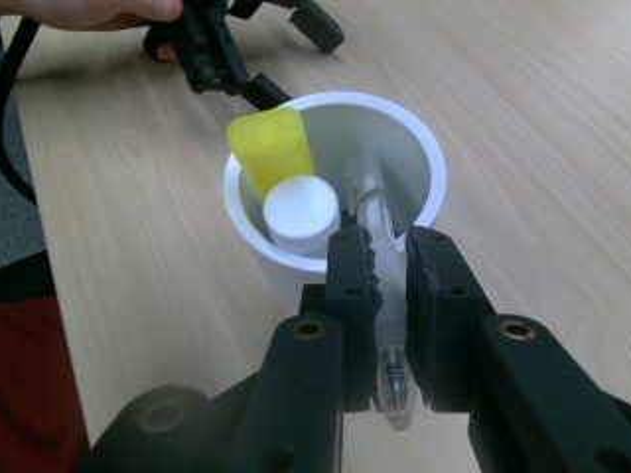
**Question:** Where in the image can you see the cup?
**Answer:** column 430, row 156

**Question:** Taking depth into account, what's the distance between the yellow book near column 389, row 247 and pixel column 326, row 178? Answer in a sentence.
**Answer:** No yellow book in view, so I can't say.

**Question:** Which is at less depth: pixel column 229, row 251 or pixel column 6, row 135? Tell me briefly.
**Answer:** Closer: pixel column 229, row 251

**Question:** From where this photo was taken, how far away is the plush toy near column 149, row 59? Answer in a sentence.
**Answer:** I'd need a view that shows the plush toy, and this one doesn't.

